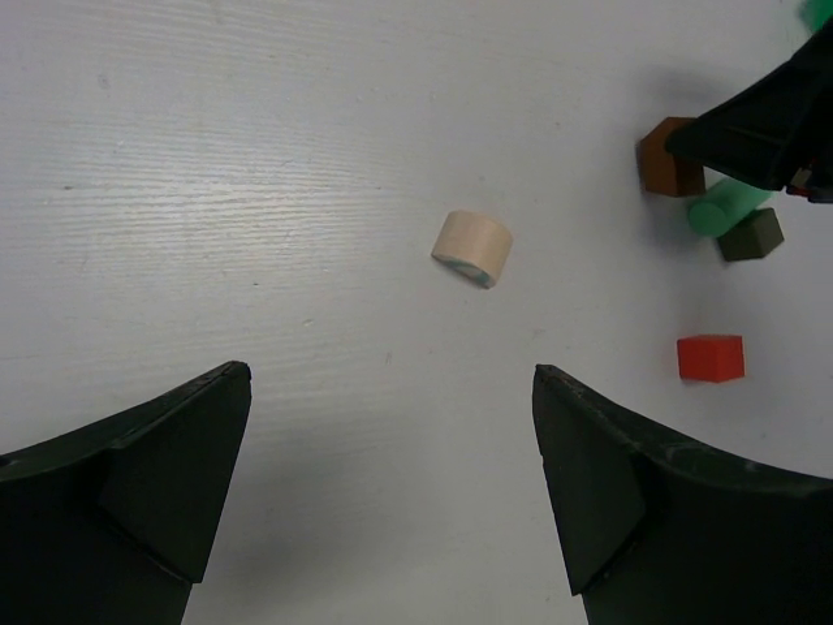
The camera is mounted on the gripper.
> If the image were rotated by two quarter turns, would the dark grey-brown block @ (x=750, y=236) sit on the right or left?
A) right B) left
B) left
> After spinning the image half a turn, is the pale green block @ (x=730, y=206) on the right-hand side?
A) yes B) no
B) no
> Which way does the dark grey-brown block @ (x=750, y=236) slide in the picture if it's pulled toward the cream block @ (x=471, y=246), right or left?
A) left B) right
A) left
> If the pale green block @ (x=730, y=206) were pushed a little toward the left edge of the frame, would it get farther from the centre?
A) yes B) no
B) no
